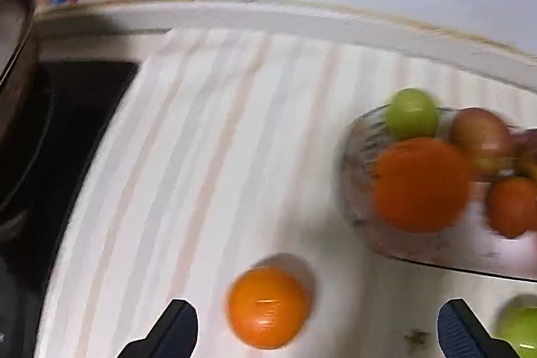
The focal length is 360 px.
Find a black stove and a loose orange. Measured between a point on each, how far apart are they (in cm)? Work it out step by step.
Black stove: at (20, 182), depth ≈ 27.6 cm
Loose orange: at (268, 307), depth ≈ 25.2 cm
Offset across the image ≈ 28.4 cm
Depth offset = 27.6 - 25.2 = 2.4 cm
Straight-line distance = √(offset across the image² + depth offset²) = √(28.4² + 2.4²) = 28.5 cm
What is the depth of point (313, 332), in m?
0.289
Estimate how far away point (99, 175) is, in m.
0.339
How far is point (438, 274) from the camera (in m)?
0.305
